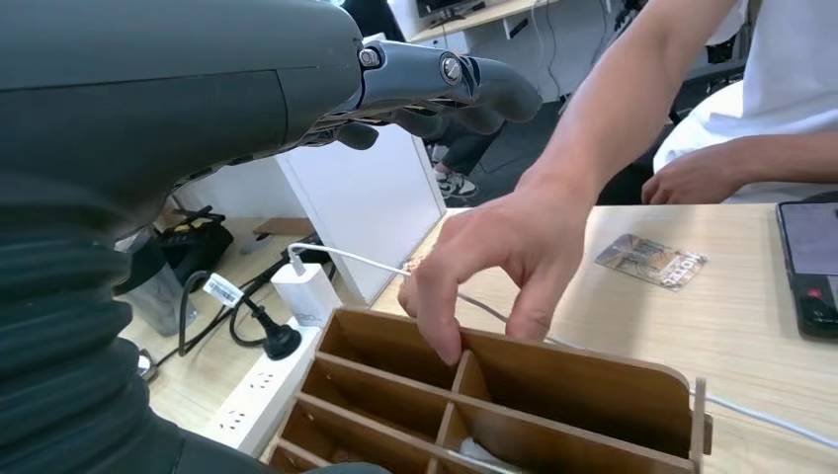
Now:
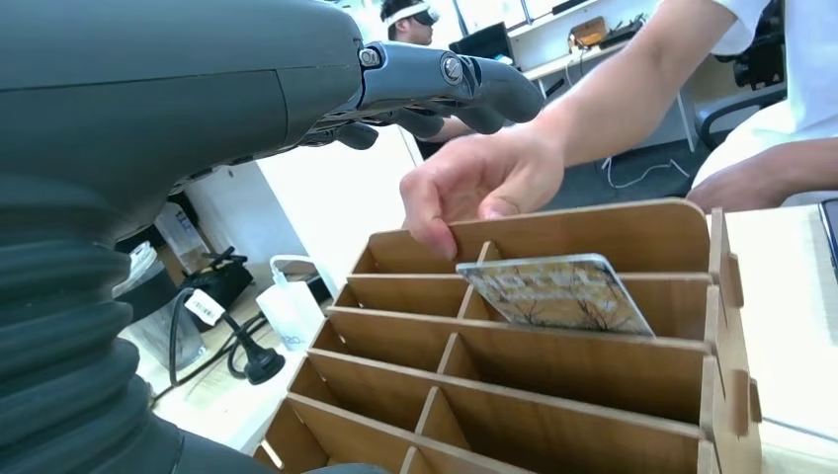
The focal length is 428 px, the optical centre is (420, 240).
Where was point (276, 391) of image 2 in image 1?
[297, 366]
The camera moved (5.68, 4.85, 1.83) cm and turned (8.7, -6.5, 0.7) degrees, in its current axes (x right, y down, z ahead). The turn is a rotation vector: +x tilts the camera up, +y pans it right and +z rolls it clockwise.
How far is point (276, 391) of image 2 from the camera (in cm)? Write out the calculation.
In image 1: (297, 366)
Lens distortion: small
With the camera's turn undone = (297, 366) rotated by (-8.7, 6.5, -0.7) degrees = (345, 437)
Disparity in x = 345 − 276 = 69 px
Pixels from centre = 345 − 420 = -75 px
Depth = (focal length × move right − pixels from centre × move ahead) / disparity = (428 × 5.68 − (-75) × 1.83) / 69 = (2431.04 − (-137.25)) / 69 = 2568.29 / 69 = 37.2 cm
